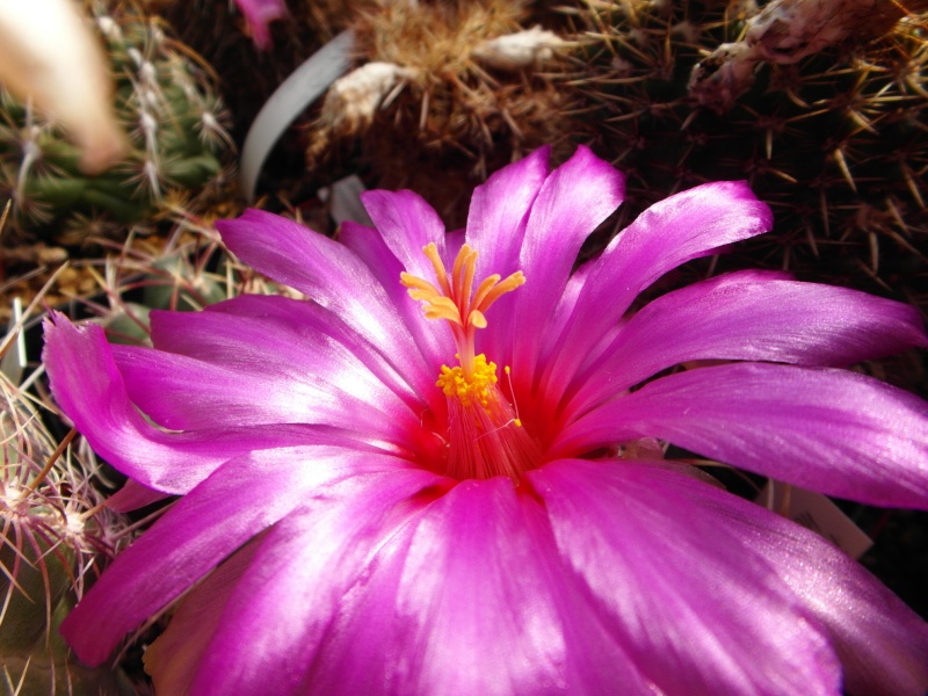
What depth does the camera see the pink petal located at (x=203, y=536) at in inches? A rough figure will do.
Answer:
3 inches
